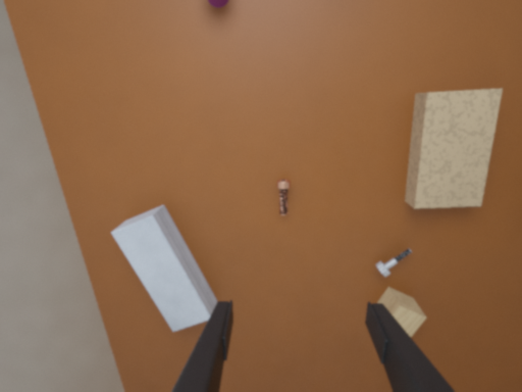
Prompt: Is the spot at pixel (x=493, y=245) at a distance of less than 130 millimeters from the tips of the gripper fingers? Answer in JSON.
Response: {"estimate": false}

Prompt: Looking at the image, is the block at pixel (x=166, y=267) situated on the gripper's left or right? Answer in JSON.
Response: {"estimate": "left"}

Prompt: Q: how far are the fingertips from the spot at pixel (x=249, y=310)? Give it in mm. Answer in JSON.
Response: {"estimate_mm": 225}

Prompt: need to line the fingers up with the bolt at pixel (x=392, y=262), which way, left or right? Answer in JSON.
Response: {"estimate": "right"}

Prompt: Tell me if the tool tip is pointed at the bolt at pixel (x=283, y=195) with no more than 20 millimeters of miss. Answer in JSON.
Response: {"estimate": true}

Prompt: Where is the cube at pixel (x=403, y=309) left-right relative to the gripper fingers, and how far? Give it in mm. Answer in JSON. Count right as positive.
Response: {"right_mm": 113}

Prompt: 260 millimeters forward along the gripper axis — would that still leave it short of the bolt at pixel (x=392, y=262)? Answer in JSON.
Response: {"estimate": false}

